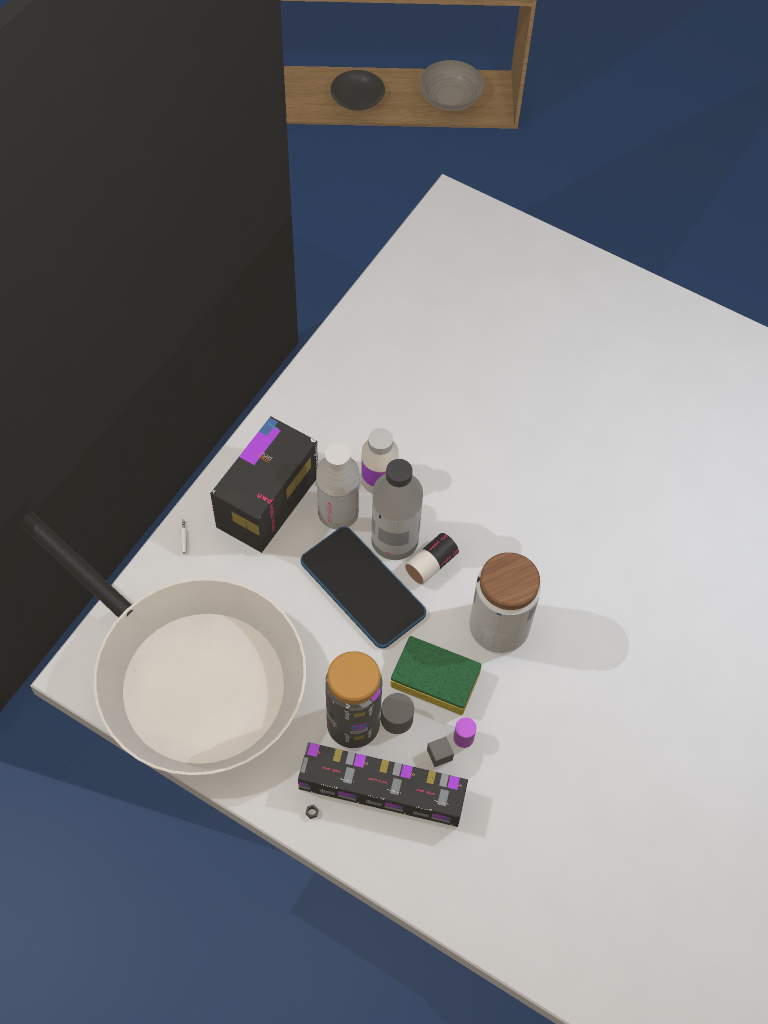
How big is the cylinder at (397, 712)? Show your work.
True size ≈ 4.5 cm
Edges: (397, 693), (397, 733)
Apparent size = 733 - 693 = 40 px
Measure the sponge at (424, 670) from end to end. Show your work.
True size ≈ 9.2 cm
Edges: (398, 660), (472, 689)
Apparent size = √((472 - 398)² + (689 - 660)²) = 79 px
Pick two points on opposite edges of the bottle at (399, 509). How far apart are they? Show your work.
True size ≈ 5.7 cm
Edges: (372, 508), (421, 510)
Apparent size = √((421 - 372)² + (510 - 508)²) = 49 px
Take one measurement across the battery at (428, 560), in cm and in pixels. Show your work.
True size ≈ 6.7 cm
Edges: (411, 576), (452, 539)
Apparent size = √((452 - 411)² + (576 - 539)²) = 55 px
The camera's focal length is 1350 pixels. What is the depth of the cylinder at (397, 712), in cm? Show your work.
Depth = focal length × true size / apparent size = 1350 × 4.5 / 40 = 151.9 cm
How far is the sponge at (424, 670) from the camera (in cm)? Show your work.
Depth = focal length × true size / apparent size = 1350 × 9.2 / 79 = 157.2 cm
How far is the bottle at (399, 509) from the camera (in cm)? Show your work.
Depth = focal length × true size / apparent size = 1350 × 5.7 / 49 = 157.0 cm
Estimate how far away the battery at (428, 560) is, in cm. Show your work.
Depth = focal length × true size / apparent size = 1350 × 6.7 / 55 = 164.5 cm
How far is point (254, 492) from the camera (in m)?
1.598
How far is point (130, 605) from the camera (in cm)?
157.0
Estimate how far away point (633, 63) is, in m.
2.986
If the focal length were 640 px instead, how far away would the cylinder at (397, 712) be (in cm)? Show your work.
Depth = focal length × true size / apparent size = 640 × 4.5 / 40 = 72.0 cm
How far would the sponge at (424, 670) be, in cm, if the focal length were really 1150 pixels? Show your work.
Depth = focal length × true size / apparent size = 1150 × 9.2 / 79 = 133.9 cm
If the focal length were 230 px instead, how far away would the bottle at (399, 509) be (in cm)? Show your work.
Depth = focal length × true size / apparent size = 230 × 5.7 / 49 = 26.8 cm
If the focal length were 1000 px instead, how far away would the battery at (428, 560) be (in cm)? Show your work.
Depth = focal length × true size / apparent size = 1000 × 6.7 / 55 = 121.8 cm
